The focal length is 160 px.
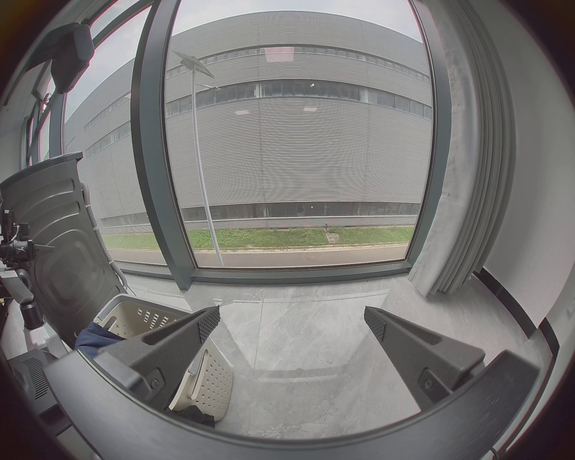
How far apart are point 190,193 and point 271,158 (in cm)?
45.9

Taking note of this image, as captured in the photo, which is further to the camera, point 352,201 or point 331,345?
point 352,201

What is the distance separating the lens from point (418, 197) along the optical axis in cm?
75.2

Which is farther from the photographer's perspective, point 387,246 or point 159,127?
point 387,246

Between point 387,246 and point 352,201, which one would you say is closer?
point 352,201

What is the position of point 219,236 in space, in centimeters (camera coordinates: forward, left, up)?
(83.6, 38.3, -3.7)

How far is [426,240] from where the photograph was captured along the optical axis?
0.649 meters

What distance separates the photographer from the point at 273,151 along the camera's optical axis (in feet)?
2.143

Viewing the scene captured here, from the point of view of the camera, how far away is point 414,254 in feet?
2.770

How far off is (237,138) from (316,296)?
0.872m

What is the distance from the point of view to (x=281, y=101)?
0.557 m

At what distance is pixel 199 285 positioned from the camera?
85.4 cm

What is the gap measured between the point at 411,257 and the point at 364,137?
0.823m

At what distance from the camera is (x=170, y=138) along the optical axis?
0.592 meters

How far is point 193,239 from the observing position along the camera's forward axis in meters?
0.842

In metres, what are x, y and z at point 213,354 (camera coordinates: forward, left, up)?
(0.313, 0.191, -0.323)

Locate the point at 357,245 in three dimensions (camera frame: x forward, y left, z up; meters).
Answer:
(0.882, -0.414, -0.095)

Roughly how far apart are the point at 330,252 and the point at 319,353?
54.0cm

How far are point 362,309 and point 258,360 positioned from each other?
53.6cm

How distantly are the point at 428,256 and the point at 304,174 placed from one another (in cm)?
77.5

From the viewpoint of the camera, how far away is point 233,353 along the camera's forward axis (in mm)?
508
